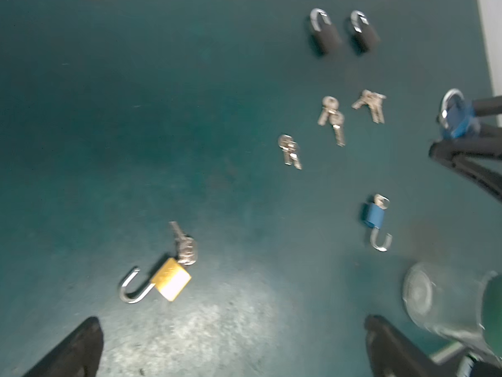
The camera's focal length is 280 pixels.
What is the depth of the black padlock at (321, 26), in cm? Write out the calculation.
True size ≈ 5.2 cm
Edge pixels: (314, 9), (332, 49)
Size in pixels = sqrt((332 - 314)^2 + (49 - 9)^2) = 44 px
Depth = focal length * true size / size in pixels = 280 * 5.2 / 44 = 33.1 cm
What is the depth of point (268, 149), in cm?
30.8
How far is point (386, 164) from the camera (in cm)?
39.2
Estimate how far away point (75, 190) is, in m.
0.222
